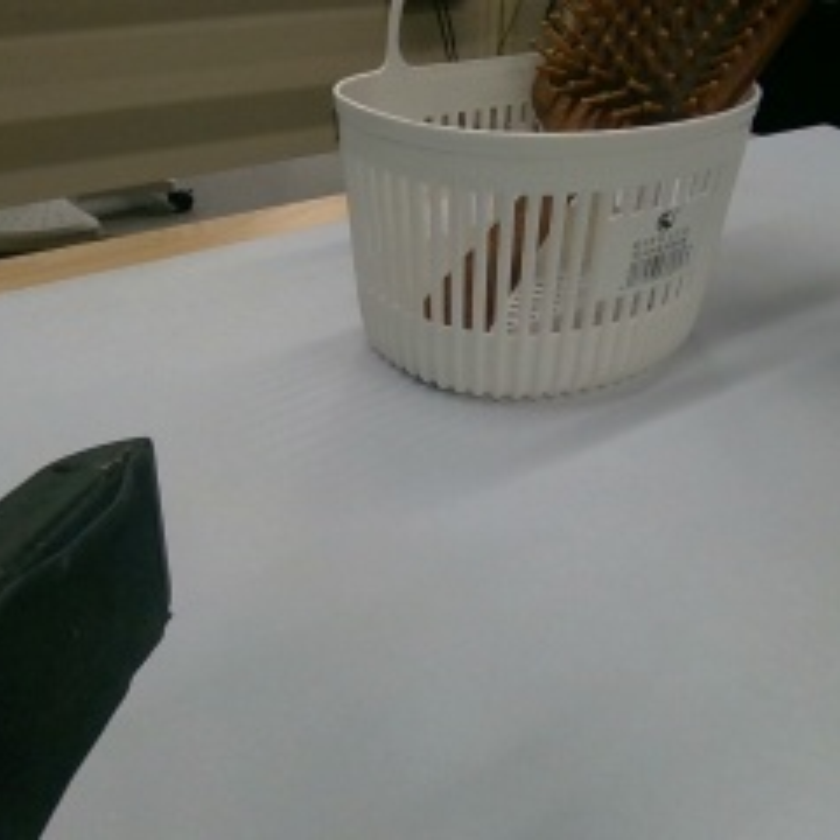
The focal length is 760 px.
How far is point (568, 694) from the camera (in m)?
0.19
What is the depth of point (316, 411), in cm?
28.4
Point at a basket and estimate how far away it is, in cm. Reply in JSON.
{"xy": [537, 299], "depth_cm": 26.1}
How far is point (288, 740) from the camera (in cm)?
17.7
